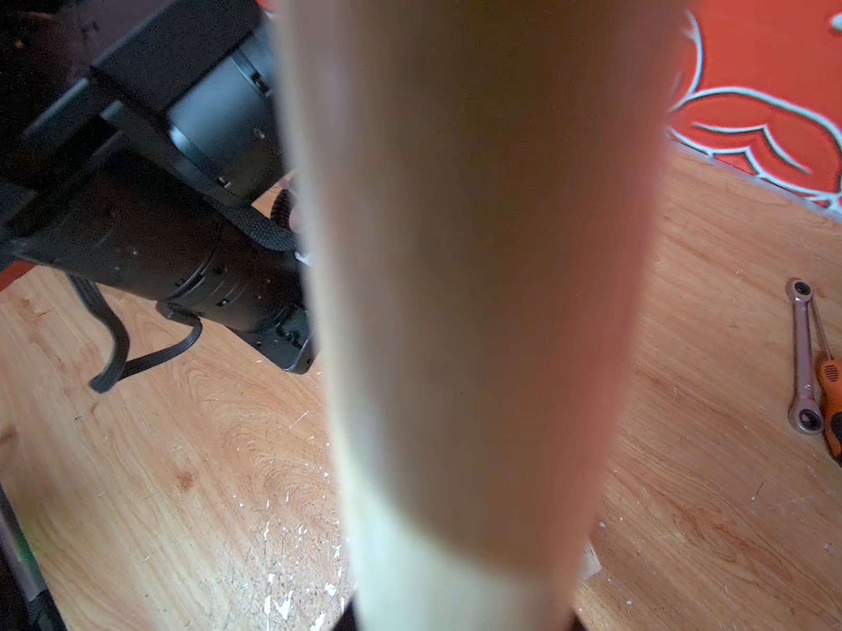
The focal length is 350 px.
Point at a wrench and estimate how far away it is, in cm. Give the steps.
Pixel: (803, 415)
Endpoints: (794, 278), (807, 433)
Apparent span = √((807 - 794)² + (433 - 278)²) = 156 px
True span ≈ 14.1 cm
Depth = focal length × true span / apparent span = 350 × 14.1 / 156 = 31.6 cm
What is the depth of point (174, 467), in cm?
32.2
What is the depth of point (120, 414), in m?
0.346
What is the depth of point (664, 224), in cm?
39.0
